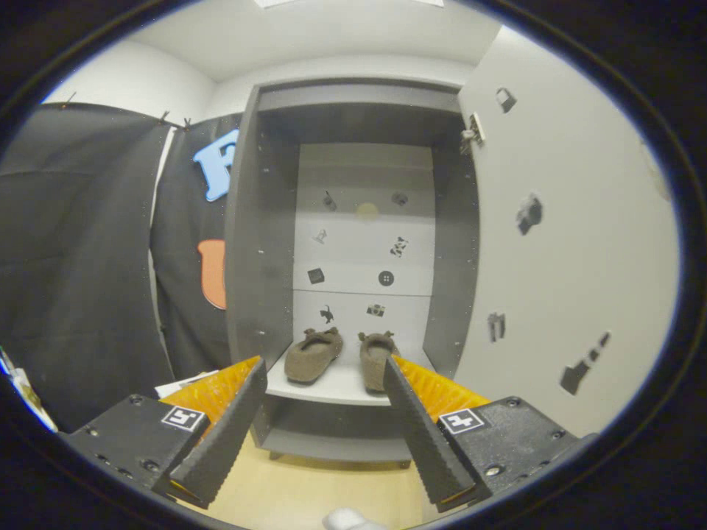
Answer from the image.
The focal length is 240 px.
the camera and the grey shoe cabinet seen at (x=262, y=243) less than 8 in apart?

No

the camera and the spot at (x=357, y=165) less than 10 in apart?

No

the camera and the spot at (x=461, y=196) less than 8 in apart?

No

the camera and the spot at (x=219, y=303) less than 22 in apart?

No

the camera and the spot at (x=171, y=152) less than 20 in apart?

No

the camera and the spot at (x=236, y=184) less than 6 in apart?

No

